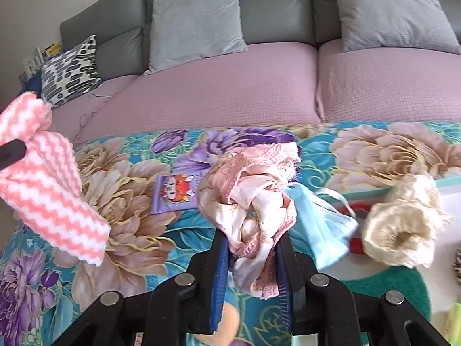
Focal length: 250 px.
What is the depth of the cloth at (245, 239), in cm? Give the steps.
Physical span ~ 7.1 cm
Endpoints: (243, 291), (250, 147)
Apparent span = sqrt((250 - 243)**2 + (291 - 147)**2) = 144 px
Depth = focal length * physical span / apparent span = 250 * 7.1 / 144 = 12.3 cm
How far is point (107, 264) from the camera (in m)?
0.288
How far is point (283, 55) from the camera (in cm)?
71.0
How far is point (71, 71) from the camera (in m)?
0.970
